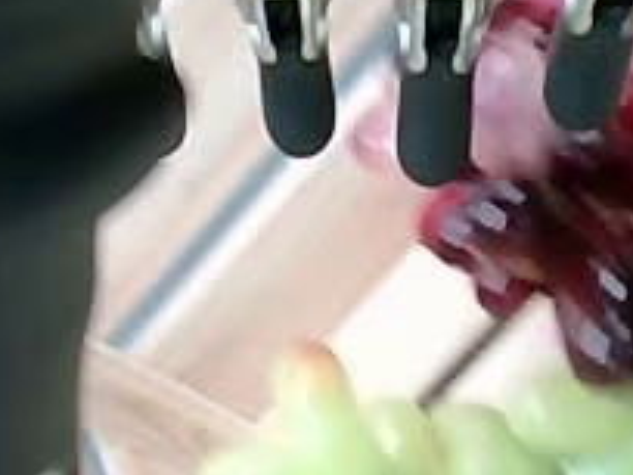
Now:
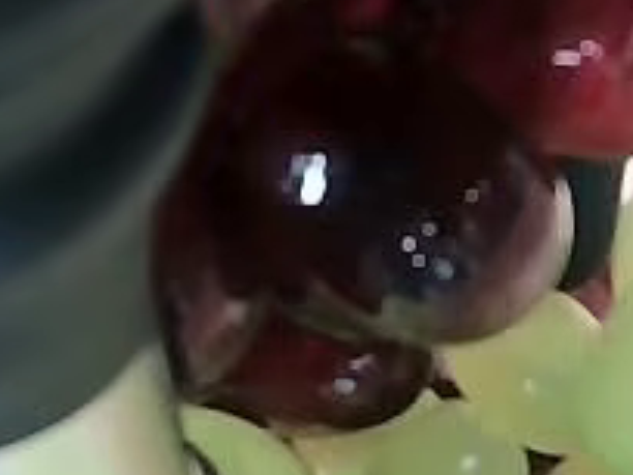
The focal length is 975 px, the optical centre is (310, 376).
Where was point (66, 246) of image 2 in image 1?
on the gripper
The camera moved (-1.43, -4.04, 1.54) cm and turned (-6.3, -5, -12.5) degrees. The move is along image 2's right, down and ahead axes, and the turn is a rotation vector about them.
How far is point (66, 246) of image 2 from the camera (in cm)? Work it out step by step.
Match in image 1: it moves with the camera, so can't triangulate
Depth by eye ≈ 6.0 cm
